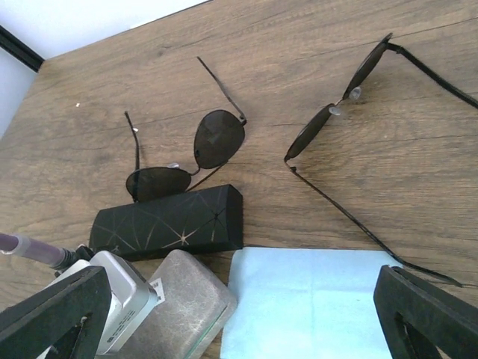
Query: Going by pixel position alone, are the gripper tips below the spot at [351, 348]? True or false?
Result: false
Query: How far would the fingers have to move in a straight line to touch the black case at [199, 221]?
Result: roughly 0.161 m
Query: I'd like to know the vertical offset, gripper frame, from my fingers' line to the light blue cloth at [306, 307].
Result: 0.109 m down
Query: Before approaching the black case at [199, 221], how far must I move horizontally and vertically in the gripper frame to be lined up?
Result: 0.036 m left / 0.068 m down
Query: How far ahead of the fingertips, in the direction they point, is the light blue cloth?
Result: roughly 0.087 m
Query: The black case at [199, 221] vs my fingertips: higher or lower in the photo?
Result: higher
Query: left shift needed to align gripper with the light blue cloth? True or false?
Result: false
